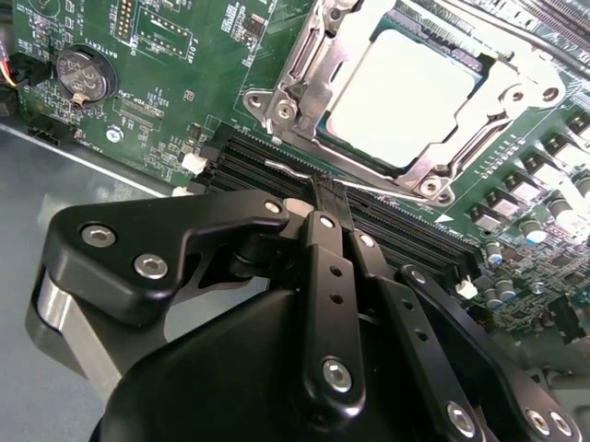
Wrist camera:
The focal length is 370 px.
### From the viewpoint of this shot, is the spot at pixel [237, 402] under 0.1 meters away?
Yes.

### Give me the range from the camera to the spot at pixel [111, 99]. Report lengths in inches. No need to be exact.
Approximately 6 inches.

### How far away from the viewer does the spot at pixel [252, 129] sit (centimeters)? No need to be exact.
16 centimeters.

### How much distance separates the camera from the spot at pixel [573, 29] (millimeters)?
Somewhere near 115 millimeters.

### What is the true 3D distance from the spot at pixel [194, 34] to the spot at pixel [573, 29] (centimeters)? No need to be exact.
13 centimeters or so.

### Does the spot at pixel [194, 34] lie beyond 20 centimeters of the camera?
No.

